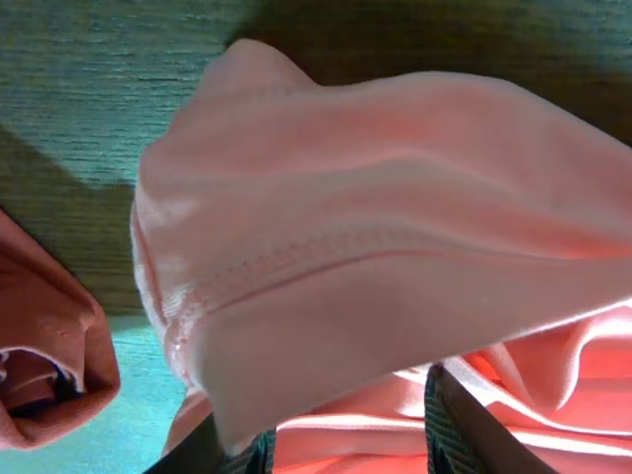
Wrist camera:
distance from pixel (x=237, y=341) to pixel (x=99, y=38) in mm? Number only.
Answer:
73
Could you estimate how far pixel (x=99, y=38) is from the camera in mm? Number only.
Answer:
93
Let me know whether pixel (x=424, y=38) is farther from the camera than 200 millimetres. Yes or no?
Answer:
no
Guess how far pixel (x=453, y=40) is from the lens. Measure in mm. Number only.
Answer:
81
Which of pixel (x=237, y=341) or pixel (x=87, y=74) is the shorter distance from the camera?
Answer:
pixel (x=237, y=341)
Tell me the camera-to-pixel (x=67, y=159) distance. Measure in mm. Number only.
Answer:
114
